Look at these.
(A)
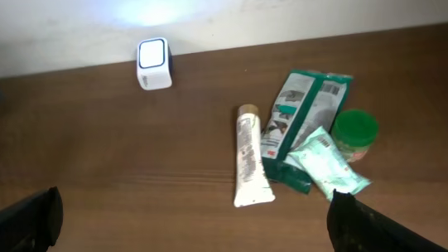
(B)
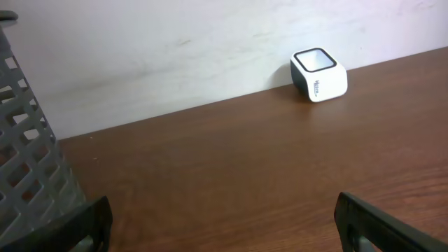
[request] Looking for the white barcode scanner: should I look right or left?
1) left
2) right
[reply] 2
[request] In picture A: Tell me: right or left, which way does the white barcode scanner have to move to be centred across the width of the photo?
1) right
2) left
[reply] 1
